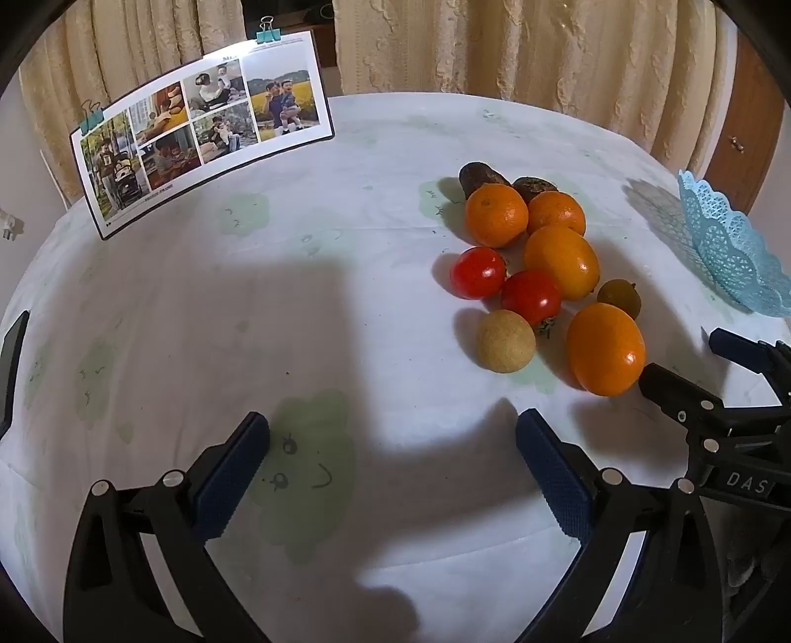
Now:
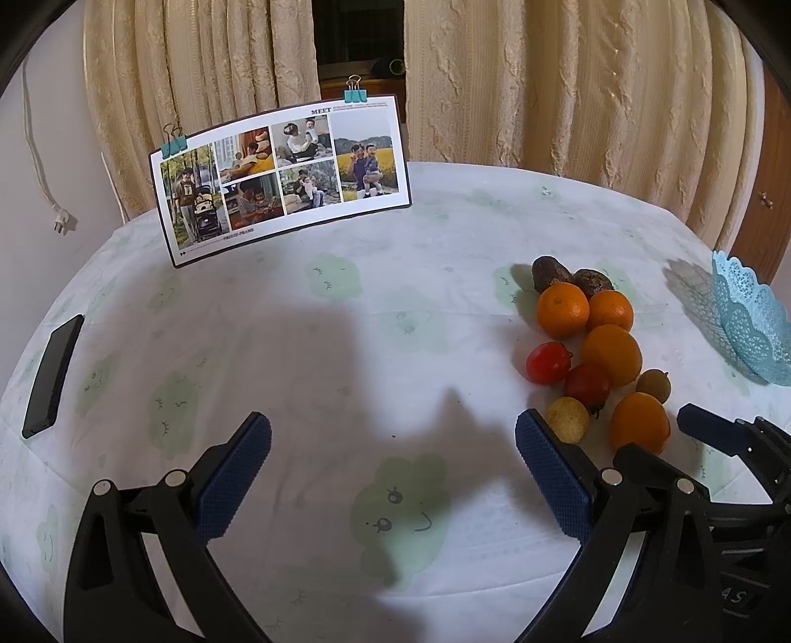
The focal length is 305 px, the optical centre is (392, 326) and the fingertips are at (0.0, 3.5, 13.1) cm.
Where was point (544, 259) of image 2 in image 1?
[473, 165]
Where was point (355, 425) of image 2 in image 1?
[251, 364]
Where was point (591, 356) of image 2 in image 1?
[533, 263]
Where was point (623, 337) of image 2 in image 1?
[574, 240]
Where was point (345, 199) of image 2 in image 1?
[262, 139]
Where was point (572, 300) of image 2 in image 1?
[504, 201]
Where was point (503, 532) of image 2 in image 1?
[426, 490]
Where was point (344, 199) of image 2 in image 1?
[262, 139]
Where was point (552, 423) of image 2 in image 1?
[482, 343]
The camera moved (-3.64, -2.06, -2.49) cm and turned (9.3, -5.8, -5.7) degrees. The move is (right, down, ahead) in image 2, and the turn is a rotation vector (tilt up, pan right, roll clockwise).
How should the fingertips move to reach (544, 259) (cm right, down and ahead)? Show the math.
In image 1: (473, 165)
Lens distortion: too large to triangulate
Depth ≈ 21.8 cm
Right of the camera ≈ 12.1 cm
Down from the camera ≈ -5.3 cm
Offset = (right, down, depth) − fingertips = (12.1, -5.3, 21.8) − (0.0, 3.5, 13.1) = (12.1, -8.8, 8.7) cm
Between the fingers? no
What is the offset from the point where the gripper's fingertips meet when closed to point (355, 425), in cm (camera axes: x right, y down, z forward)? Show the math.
In image 1: (251, 364)
Lens distortion: too large to triangulate
Depth ≈ 15.7 cm
Right of the camera ≈ -2.0 cm
Down from the camera ≈ 5.3 cm
Offset = (right, down, depth) − fingertips = (-2.0, 5.3, 15.7) − (0.0, 3.5, 13.1) = (-2.0, 1.8, 2.6) cm
Between the fingers? no
